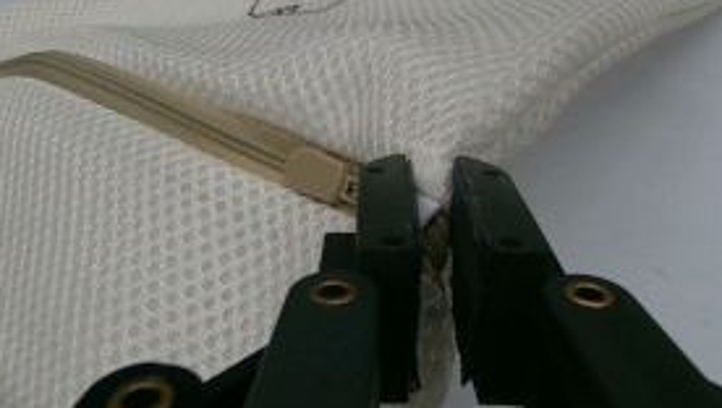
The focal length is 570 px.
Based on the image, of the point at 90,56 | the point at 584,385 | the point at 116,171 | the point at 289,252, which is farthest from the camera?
the point at 90,56

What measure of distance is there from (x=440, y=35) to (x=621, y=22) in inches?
2.29

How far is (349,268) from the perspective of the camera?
8.7cm

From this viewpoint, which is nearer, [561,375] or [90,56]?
[561,375]

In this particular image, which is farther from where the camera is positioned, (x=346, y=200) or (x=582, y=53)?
(x=582, y=53)

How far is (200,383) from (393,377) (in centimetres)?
2.9

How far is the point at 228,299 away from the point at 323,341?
0.183 ft

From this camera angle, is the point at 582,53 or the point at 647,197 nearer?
the point at 582,53

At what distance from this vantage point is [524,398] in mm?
79

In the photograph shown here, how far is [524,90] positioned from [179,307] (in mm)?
93

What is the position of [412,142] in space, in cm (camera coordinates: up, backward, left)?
(1.3, -12.4, -1.1)

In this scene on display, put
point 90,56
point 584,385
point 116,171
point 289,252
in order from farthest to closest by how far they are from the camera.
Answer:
point 90,56 > point 116,171 > point 289,252 > point 584,385

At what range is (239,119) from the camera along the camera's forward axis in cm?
14.8

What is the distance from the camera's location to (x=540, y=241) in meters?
0.078

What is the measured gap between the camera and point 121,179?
15.1cm

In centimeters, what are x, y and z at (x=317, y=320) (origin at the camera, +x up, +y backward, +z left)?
(-1.3, -6.7, 0.5)

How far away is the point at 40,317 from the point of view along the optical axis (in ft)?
0.467

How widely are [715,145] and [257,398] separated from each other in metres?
0.214

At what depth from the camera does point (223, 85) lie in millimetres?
162

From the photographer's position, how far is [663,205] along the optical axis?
0.192m

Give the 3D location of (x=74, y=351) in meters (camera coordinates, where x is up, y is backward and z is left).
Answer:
(-0.033, -0.130, 0.064)

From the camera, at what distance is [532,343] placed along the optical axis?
76 mm

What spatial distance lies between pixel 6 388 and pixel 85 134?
0.070m
